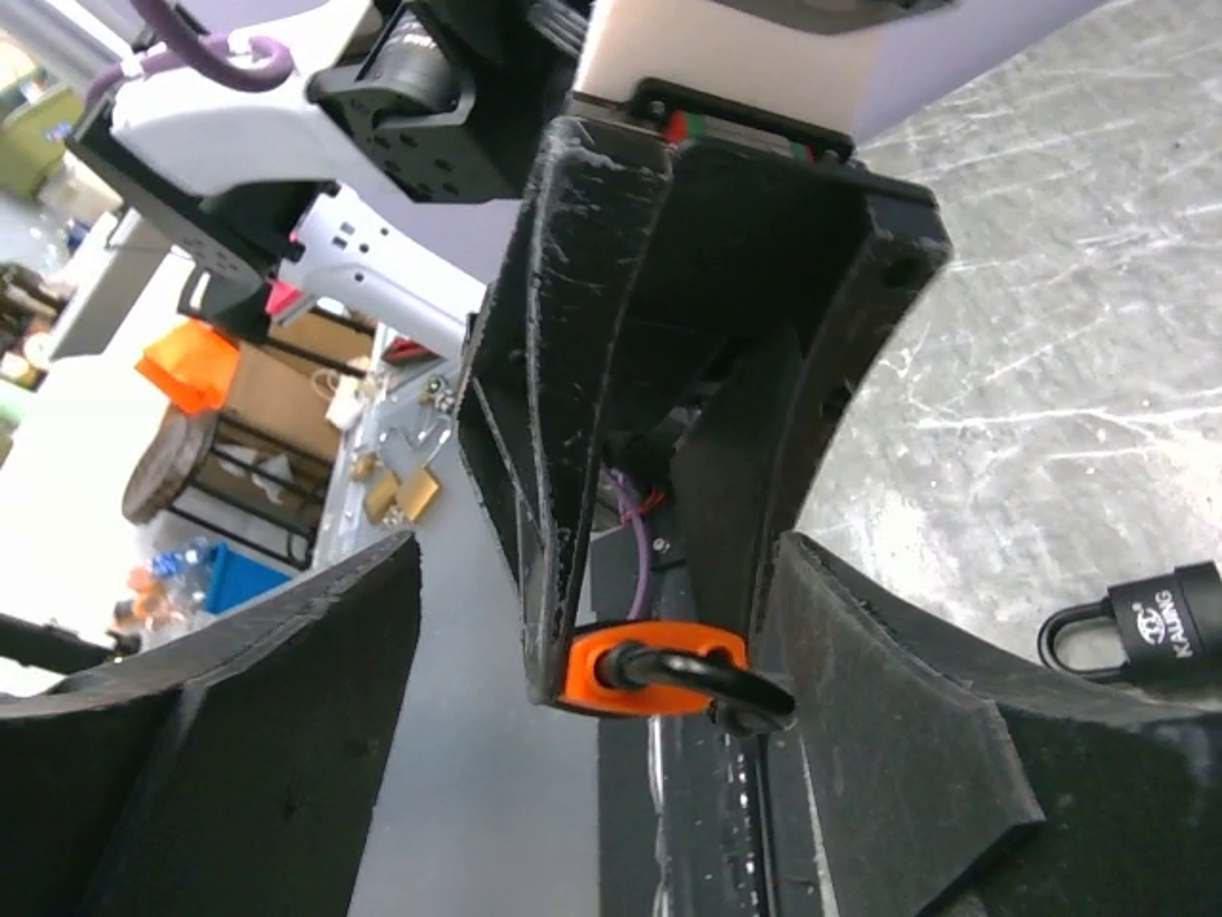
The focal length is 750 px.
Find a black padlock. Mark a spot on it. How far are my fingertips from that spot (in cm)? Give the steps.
Where the fingertips would meet: pixel (597, 547), depth ≈ 14.9 cm
Black padlock: pixel (1169, 616), depth ≈ 35.7 cm
Ahead = object depth - fingertip depth = 35.7 - 14.9 = 20.8 cm
Right of the fingertips ≈ 26.8 cm
Down from the fingertips ≈ 5.9 cm
Straight-line distance = √(ahead² + right² + down²) = √(20.8² + 26.8² + 5.9²) = 34.4 cm
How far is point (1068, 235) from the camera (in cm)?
51.1
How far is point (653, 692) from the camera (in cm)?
16.4
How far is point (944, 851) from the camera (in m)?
0.072
